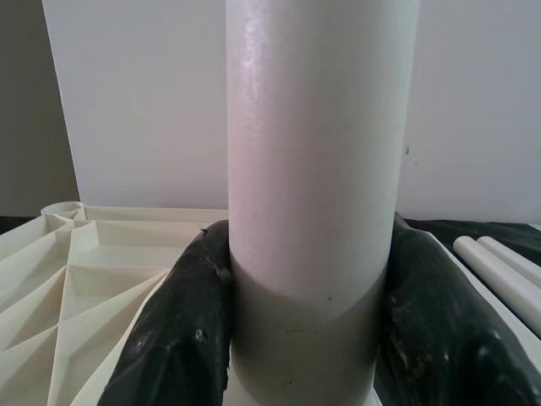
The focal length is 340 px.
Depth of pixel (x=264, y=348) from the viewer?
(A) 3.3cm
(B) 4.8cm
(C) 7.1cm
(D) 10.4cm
(C) 7.1cm
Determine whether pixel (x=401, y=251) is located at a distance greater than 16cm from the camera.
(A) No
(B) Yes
(A) No
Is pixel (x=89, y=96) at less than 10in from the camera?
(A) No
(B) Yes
(A) No
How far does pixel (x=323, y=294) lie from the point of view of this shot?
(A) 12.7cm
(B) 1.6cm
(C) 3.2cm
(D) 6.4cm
(D) 6.4cm
